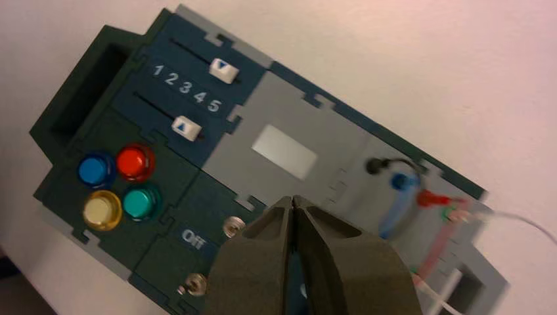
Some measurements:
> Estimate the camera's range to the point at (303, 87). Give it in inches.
about 9.0 inches
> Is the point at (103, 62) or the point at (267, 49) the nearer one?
the point at (103, 62)
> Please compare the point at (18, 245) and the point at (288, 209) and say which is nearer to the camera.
the point at (288, 209)
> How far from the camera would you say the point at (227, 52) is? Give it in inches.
about 9.2 inches
